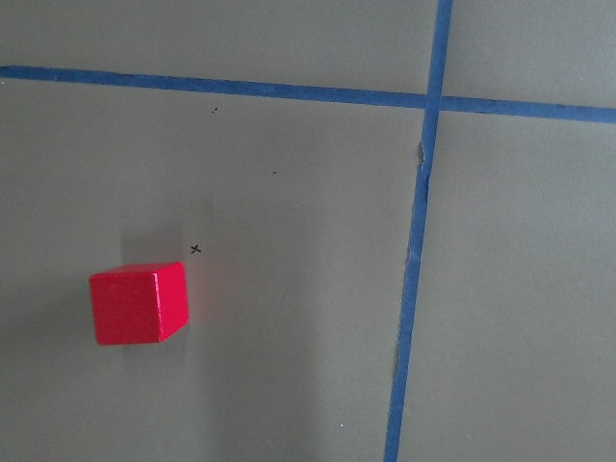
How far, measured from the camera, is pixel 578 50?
0.310m

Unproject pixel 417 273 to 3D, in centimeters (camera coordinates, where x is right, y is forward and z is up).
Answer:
(8.0, 33.1, -3.3)

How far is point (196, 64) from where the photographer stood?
333 mm

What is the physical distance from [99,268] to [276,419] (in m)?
0.184

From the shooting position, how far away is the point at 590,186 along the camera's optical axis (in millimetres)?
316

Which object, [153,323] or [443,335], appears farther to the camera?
[443,335]

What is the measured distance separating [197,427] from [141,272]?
144 millimetres

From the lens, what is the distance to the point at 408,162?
0.325 meters

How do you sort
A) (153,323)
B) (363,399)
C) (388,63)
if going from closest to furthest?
(153,323)
(388,63)
(363,399)

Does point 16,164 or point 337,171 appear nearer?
point 337,171

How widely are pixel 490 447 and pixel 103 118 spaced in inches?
15.25

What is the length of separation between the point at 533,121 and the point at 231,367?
28.9 centimetres

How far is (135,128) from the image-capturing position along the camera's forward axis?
1.120 ft

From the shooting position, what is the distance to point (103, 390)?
1.182 ft

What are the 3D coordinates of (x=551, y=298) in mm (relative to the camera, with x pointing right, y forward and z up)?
(176, 324, -51)

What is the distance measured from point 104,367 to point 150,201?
14.0cm

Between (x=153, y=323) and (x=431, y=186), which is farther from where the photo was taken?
(x=431, y=186)

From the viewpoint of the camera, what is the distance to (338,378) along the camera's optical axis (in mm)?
342

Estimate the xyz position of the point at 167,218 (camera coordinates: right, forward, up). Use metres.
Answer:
(-0.109, 0.345, 0.009)

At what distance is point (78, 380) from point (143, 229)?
13.7cm

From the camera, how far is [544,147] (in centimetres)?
31.7

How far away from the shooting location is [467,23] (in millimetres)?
315

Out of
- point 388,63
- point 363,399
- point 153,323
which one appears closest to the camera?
point 153,323
